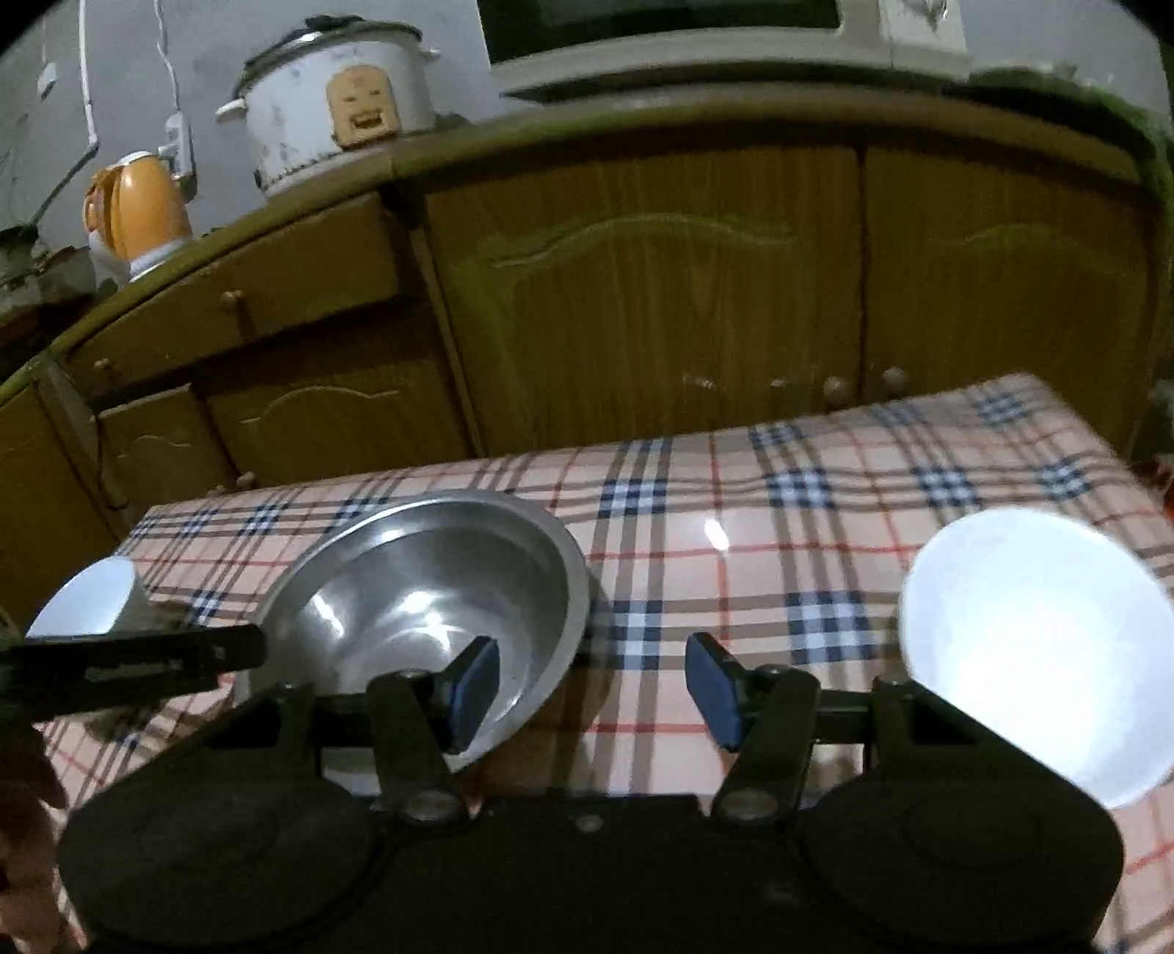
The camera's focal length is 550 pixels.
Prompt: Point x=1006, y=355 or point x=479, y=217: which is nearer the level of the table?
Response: It's point x=1006, y=355.

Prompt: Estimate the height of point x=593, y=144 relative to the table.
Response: It's 20.1 cm up.

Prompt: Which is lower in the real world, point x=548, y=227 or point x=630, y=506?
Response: Point x=630, y=506 is lower.

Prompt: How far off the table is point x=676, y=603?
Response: Its height is 0.0 cm.

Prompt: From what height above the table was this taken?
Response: The camera is at 20.3 cm.

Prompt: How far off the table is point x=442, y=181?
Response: Its height is 19.6 cm.

